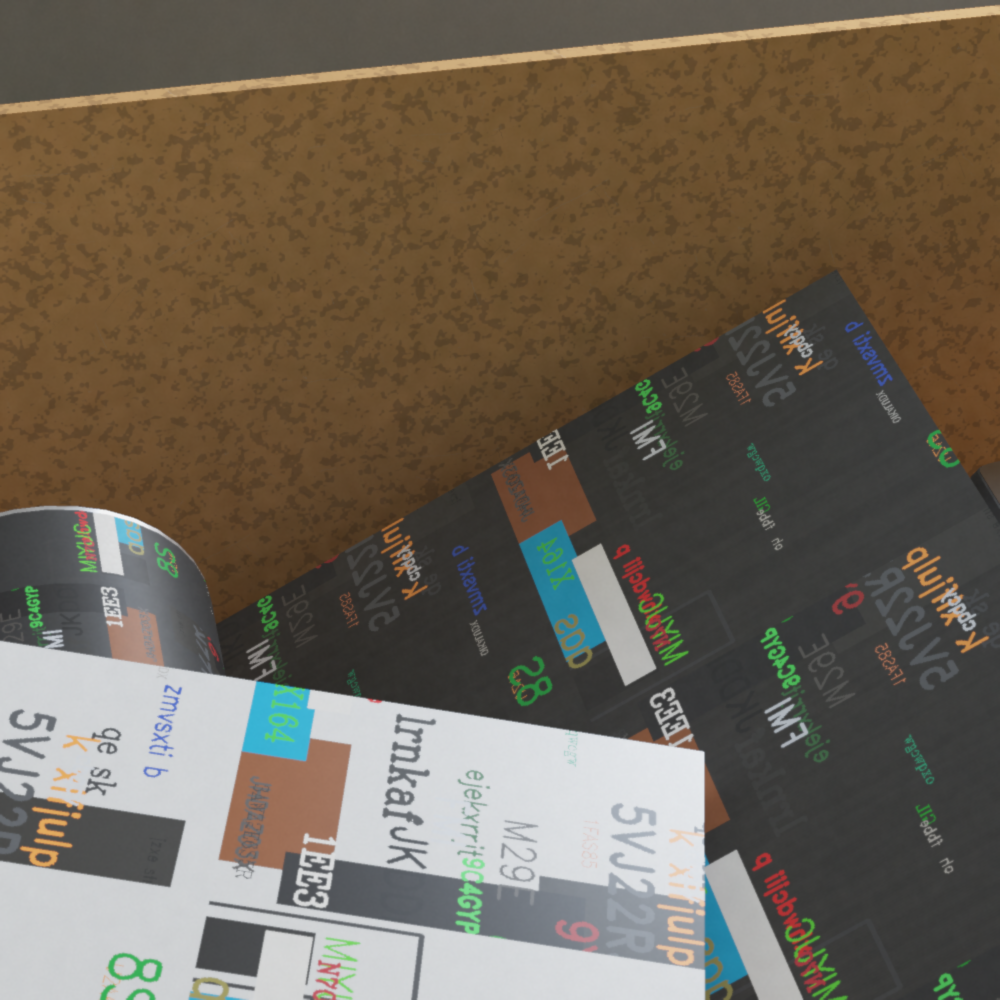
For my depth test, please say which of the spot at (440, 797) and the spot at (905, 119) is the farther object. The spot at (905, 119).
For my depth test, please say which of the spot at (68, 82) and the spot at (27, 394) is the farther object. The spot at (68, 82).
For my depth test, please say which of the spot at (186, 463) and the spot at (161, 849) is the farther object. The spot at (186, 463).
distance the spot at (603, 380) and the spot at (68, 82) Approx. 0.428 m.
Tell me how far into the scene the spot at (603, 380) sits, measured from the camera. Approx. 0.648 m.
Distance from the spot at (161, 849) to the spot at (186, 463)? Approx. 0.185 m.
